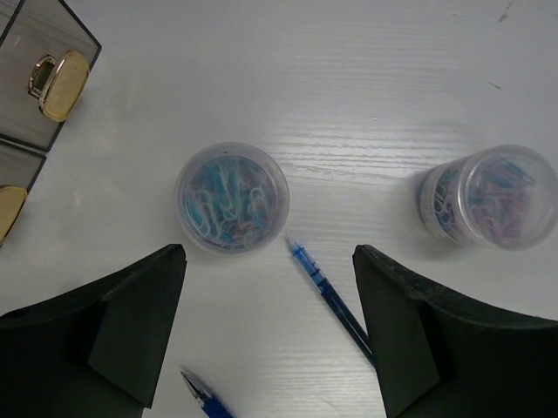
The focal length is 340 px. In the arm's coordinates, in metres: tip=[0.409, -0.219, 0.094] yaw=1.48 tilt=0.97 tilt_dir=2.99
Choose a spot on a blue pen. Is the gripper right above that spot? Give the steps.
Blue pen: at (336, 304)
Where the gripper would land: (265, 249)
Error right in the picture ≈ 0.049 m
Error up in the picture ≈ -0.037 m
Picture right, in the arm's axes = (cos(yaw), sin(yaw)) = (cos(1.48), sin(1.48)) = (0.091, 0.996)
Picture up, in the arm's axes = (-sin(yaw), cos(yaw)) = (-0.996, 0.091)
Move = error right × picture right + error up × picture up = 0.049 × (0.091, 0.996) + (-0.037) × (-0.996, 0.091) = (0.041, 0.045) m
Goal = tip + move = (0.409, -0.219) + (0.041, 0.045) = (0.450, -0.174) m
Length of the move = √(0.041² + 0.045²) = 0.061 m
Lined up (within 0.02 m)? 0.061 ≥ 0.02, so no
